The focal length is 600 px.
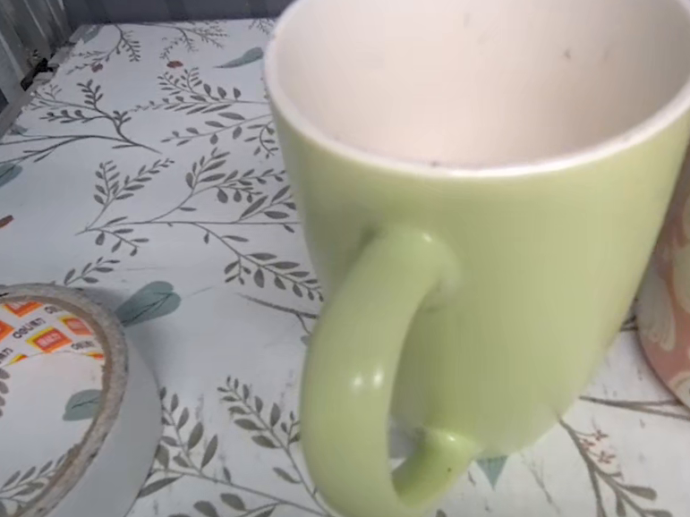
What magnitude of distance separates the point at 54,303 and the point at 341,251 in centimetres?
12.8

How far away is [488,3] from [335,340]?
91mm

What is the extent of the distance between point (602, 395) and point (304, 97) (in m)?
0.119

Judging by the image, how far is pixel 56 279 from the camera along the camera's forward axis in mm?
245

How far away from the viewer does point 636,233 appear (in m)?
0.102

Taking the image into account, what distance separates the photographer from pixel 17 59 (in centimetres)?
44.1

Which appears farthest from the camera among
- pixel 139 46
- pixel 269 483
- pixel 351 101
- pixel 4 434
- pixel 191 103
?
pixel 139 46

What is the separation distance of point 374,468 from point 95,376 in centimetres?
14.6

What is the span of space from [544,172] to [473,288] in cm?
2.3

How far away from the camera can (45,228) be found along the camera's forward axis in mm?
268

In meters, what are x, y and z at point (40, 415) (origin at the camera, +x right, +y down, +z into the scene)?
(-0.095, 0.048, 0.201)

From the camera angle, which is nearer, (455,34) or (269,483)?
(455,34)

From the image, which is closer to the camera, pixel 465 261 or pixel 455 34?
pixel 465 261

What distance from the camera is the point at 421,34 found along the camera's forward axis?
0.472ft

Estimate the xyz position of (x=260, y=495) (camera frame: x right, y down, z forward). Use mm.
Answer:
(-23, 63, 169)

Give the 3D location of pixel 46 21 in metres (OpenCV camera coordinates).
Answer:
(-0.194, -0.145, 0.444)

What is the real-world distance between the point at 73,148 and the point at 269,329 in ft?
0.507

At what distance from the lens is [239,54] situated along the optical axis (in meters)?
0.350

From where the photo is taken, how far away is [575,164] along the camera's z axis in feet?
0.278

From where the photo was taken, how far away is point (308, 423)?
90 millimetres

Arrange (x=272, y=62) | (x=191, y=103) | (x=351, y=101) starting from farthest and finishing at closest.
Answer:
(x=191, y=103) → (x=351, y=101) → (x=272, y=62)

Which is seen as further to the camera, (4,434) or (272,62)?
(4,434)

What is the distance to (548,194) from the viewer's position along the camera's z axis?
0.087m
